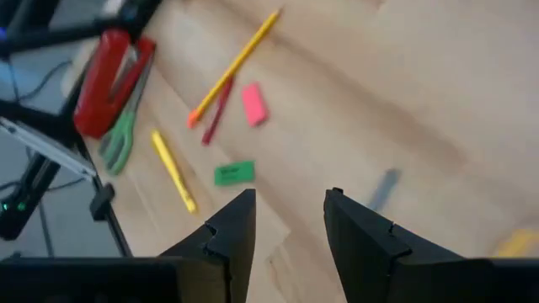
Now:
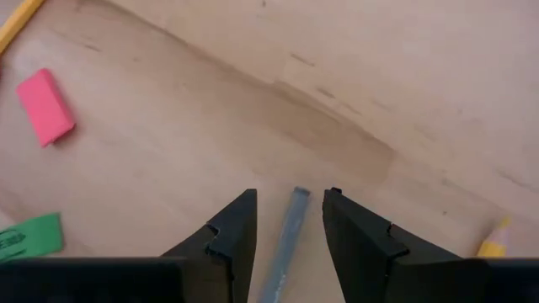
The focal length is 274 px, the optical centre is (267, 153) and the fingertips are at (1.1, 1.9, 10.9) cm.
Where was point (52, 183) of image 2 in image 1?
[252, 146]
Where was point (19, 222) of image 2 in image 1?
[235, 162]
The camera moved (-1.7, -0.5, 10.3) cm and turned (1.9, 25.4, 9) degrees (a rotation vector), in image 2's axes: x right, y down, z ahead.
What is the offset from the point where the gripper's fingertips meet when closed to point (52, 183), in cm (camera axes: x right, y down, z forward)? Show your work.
In image 1: (252, 146)
Lens distortion: small
With the camera's turn undone = (252, 146) rotated by (-1.9, -25.4, -9) degrees = (118, 168)
Shift in x = 118 − 52 = 66 px
Pixels from centre = 118 − 267 = -149 px
Depth = (focal length × move right − pixels from centre × move ahead) / shift = (274 × (-1.7) − (-149) × 10.3) / 66 = (-465.8 − (-1534.7)) / 66 = 1068.9 / 66 = 16.2 cm
Right of the camera ≈ -12.9 cm
Down from the camera ≈ 1.8 cm
From the fingertips = (right, down, depth) − fingertips = (-12.9, 1.8, 16.2) − (1.1, 1.9, 10.9) = (-14.0, -0.1, 5.3) cm
Between the fingers? no
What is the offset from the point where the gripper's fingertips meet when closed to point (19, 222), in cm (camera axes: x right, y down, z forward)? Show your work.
In image 1: (235, 162)
Lens distortion: small
With the camera's turn undone = (235, 162) rotated by (-1.9, -25.4, -9) degrees = (99, 190)
Shift in x = 99 − 19 = 80 px
Pixels from centre = 99 − 267 = -168 px
Depth = (focal length × move right − pixels from centre × move ahead) / shift = (274 × (-1.7) − (-168) × 10.3) / 80 = (-465.8 − (-1730.4)) / 80 = 1264.6 / 80 = 15.8 cm
Right of the camera = (x − centre x) × depth / focal length = (19 − 267) × 15.8 / 274 = -14.3 cm
Down from the camera = (y − centre y) × depth / focal length = (222 − 153) × 15.8 / 274 = 4.0 cm
From the fingertips = (right, down, depth) − fingertips = (-14.3, 4.0, 15.8) − (1.1, 1.9, 10.9) = (-15.4, 2.1, 4.9) cm
Between the fingers? no
